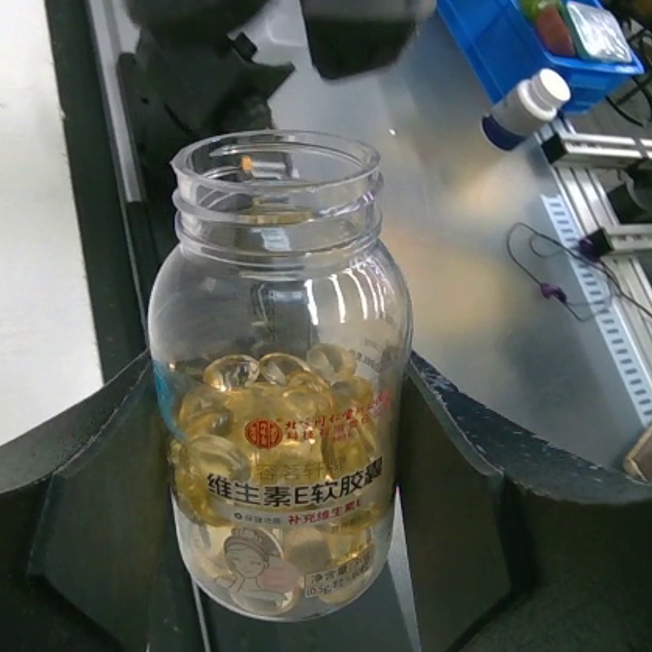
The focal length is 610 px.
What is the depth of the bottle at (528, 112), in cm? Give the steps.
Real size ≈ 4.7 cm
Edges: (510, 92), (541, 126)
Size in the image = sqrt((541 - 510)^2 + (126 - 92)^2) = 46 px
Distance = focal length * real size / size in the image = 610 * 4.7 / 46 = 62.3 cm
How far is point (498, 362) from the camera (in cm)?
54.2
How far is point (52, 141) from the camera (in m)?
0.44
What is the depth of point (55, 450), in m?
0.09
